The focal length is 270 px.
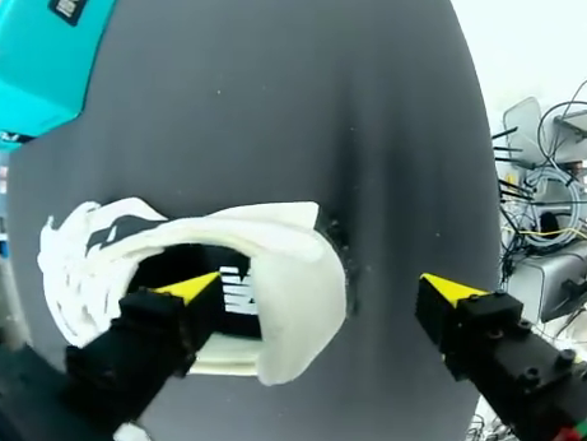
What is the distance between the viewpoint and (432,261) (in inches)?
7.21

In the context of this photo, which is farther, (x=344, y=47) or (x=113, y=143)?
(x=113, y=143)

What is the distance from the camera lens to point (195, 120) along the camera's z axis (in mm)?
200

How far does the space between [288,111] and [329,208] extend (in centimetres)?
7.9

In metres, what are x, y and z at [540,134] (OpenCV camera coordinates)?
(0.736, -0.229, 0.513)

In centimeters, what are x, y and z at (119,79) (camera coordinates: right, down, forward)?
(-19.0, -13.8, 21.0)

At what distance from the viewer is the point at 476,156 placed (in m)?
0.17

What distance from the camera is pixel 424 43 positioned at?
17.1 cm

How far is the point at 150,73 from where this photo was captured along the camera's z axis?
0.20 m

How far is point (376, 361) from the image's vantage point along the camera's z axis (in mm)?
193

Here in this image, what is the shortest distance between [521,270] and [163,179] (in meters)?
1.01

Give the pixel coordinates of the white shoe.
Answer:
(274, 330)

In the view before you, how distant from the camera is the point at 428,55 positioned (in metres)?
0.17

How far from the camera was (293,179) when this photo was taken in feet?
0.63

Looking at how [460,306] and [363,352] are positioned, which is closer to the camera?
[460,306]

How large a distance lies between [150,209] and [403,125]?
21.3 centimetres

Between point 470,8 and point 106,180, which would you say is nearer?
point 106,180

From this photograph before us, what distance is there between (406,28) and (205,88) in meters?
0.18
